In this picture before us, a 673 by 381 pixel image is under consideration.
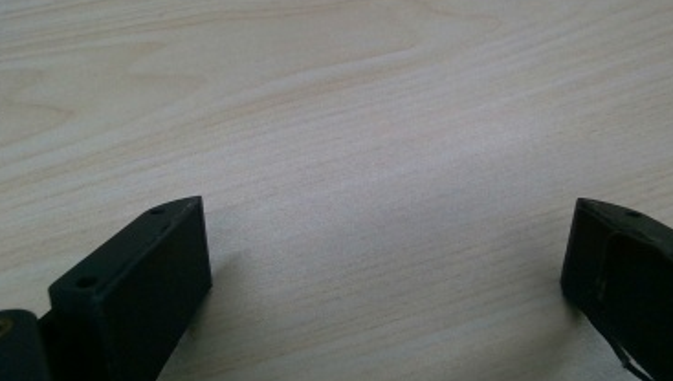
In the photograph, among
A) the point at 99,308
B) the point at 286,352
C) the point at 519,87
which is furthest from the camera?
the point at 519,87

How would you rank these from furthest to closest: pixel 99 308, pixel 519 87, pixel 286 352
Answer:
pixel 519 87
pixel 286 352
pixel 99 308

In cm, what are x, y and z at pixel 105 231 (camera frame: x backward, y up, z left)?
(-13.6, -1.4, 7.8)

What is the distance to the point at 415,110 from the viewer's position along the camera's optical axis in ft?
0.498

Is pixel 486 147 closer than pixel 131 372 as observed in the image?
No

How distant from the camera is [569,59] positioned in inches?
6.31

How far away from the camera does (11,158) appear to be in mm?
148

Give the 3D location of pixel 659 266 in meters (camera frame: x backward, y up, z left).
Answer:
(-0.070, -0.014, -0.059)

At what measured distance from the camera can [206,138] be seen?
14.9cm

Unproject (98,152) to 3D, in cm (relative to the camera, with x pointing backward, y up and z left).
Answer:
(-14.8, 1.4, 8.7)

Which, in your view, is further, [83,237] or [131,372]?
[83,237]

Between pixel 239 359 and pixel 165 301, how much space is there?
0.159 ft

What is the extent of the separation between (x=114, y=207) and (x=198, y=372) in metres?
0.064

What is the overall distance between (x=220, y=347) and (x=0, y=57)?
0.150 m

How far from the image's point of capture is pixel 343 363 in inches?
4.67

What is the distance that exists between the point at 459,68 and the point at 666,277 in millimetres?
112

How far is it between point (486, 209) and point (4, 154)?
0.175 metres

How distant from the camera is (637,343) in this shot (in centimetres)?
7.6

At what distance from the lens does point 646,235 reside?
7.4 centimetres

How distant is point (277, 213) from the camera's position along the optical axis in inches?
5.41

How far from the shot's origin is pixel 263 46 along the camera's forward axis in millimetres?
165

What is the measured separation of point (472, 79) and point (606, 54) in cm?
6.0

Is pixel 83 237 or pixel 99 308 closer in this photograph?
pixel 99 308
